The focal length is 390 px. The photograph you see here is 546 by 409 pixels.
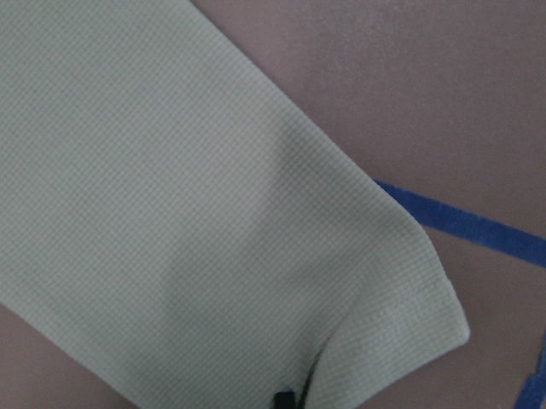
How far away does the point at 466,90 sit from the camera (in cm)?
14.7

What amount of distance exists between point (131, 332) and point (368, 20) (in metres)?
0.150

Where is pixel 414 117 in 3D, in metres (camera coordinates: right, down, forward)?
(0.053, -0.032, 0.149)

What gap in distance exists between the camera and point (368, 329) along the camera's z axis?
144mm

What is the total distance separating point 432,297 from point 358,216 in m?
0.041

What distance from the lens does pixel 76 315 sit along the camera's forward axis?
0.156m

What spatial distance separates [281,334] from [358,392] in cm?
3.5

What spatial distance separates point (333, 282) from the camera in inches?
5.93

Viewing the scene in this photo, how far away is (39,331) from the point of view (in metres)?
0.158

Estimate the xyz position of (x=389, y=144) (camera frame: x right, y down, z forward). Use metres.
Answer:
(0.044, -0.022, 0.150)

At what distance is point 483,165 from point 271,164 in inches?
3.14

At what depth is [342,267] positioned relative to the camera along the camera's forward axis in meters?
0.150

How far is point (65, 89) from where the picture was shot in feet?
0.495

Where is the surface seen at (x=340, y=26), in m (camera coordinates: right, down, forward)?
(0.025, -0.066, 0.148)

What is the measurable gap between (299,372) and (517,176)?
112 millimetres

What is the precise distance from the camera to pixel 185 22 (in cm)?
14.8

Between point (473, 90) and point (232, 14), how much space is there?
3.74 inches

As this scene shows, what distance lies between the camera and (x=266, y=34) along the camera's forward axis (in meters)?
0.149
